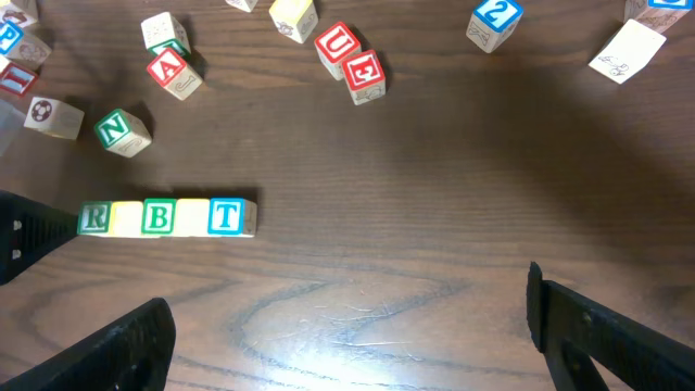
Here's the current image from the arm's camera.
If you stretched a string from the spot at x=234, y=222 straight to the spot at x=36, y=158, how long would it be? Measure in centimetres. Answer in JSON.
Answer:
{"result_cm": 24.1}
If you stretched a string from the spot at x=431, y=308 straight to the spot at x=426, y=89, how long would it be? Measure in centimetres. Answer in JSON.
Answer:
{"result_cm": 18.7}
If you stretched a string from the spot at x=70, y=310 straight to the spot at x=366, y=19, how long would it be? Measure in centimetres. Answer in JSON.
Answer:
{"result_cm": 38.7}
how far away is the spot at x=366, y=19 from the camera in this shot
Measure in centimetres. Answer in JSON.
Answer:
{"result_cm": 33.3}
